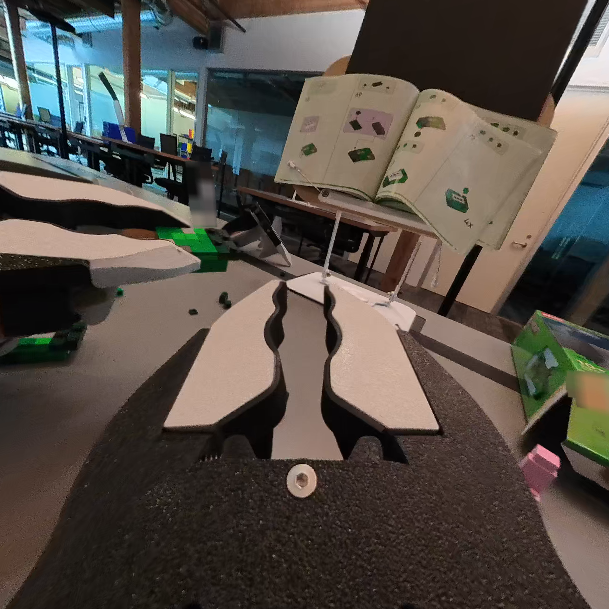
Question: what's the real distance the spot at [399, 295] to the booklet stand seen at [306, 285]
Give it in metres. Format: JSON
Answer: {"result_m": 2.80}

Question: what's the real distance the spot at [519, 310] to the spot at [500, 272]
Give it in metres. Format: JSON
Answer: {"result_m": 0.55}

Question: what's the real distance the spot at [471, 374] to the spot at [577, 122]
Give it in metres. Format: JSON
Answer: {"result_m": 3.82}

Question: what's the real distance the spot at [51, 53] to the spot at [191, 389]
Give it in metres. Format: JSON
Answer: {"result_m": 8.04}

